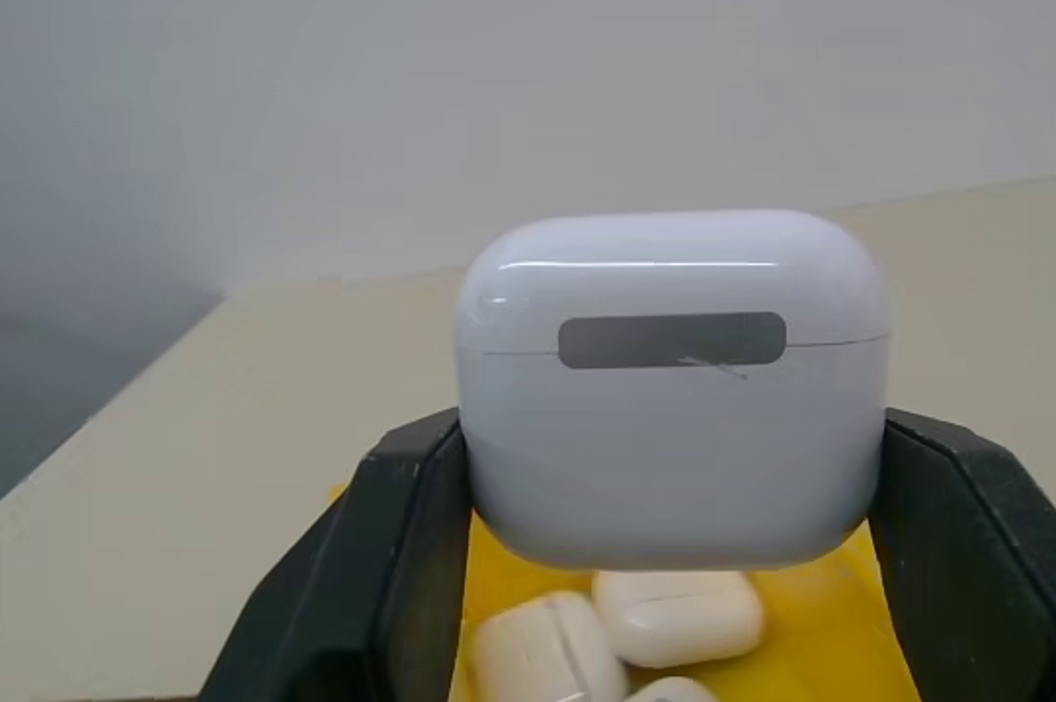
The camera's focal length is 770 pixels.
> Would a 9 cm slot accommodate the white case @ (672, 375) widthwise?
yes
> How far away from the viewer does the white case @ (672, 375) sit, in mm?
It's 82 mm away.
